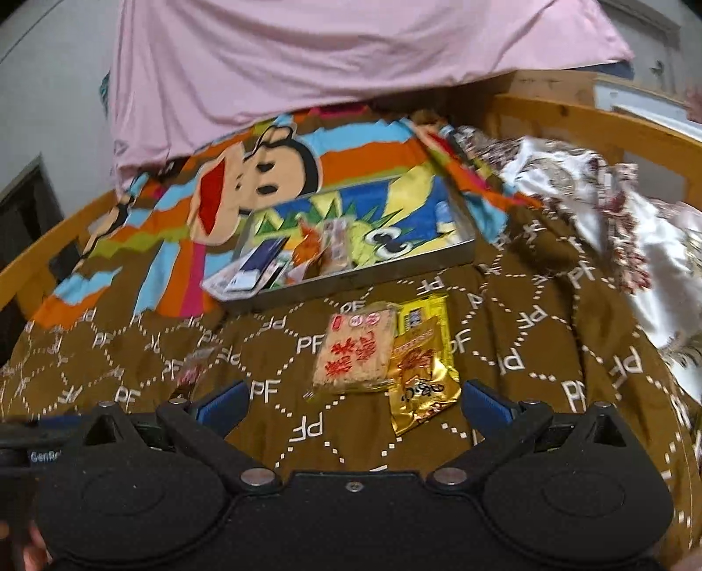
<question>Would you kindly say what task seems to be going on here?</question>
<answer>A gripper seems to be sorting small packets into or out of a tray.</answer>
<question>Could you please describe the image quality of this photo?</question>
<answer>Fairly clear but slightly soft</answer>
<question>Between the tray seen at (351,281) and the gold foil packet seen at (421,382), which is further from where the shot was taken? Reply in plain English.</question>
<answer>From the camera's viewpoint, the farther of the gold foil packet seen at (421,382) and the tray seen at (351,281) is the tray.</answer>
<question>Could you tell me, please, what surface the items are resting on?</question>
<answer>A bed with a brown patterned cover</answer>
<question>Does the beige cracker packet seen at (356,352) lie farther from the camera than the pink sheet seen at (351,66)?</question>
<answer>No</answer>
